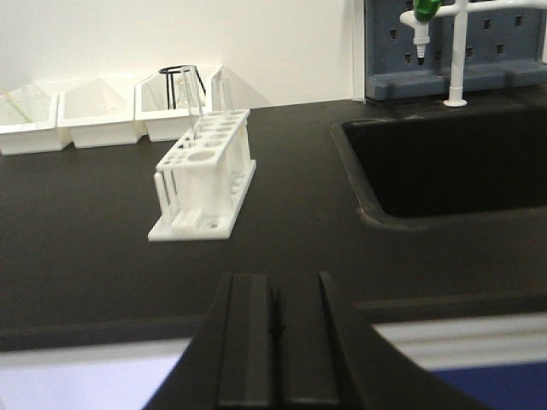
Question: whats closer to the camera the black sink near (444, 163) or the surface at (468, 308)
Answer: The surface at (468, 308) is closer.

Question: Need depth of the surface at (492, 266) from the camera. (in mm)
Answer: Its depth is about 398 mm.

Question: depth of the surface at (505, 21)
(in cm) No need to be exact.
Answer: 94 cm, roughly.

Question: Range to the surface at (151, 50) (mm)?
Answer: 1003 mm.

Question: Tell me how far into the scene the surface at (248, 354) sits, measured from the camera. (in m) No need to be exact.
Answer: Close to 0.09 m.

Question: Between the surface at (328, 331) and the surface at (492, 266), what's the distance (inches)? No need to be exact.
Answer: approx 14 in

